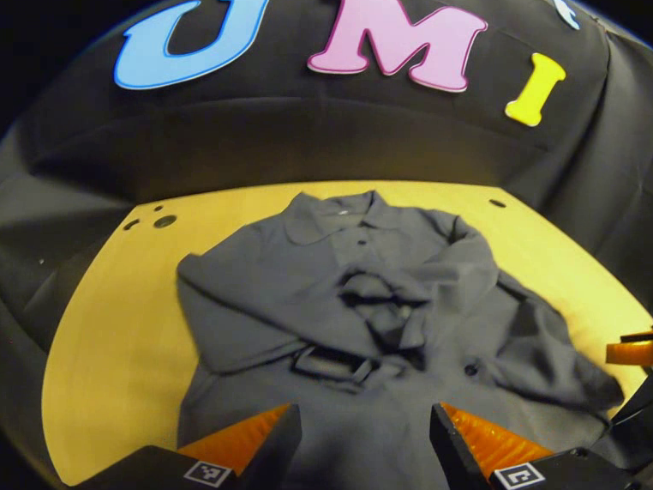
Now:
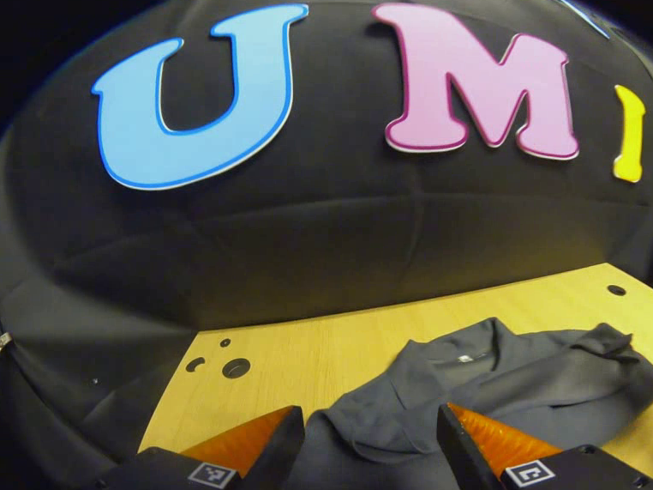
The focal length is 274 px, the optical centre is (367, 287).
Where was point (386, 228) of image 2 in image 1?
[296, 121]
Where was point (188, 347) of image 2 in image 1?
[124, 218]
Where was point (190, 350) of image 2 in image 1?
[125, 220]
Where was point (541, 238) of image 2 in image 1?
[425, 147]
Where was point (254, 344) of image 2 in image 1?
[180, 210]
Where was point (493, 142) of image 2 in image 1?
[387, 71]
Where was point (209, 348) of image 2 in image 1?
[142, 216]
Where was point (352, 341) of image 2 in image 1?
[260, 203]
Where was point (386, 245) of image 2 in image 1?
[295, 133]
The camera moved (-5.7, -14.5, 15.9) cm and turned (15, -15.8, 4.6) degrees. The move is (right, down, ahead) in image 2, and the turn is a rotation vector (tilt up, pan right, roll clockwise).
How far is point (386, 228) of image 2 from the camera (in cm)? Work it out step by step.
Same point in image 1: (296, 121)
Lens distortion: too large to triangulate
Estimated depth ≈ 40.1 cm
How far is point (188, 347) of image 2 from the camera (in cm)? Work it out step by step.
Same point in image 1: (124, 218)
Lens distortion: too large to triangulate
Estimated depth ≈ 48.1 cm
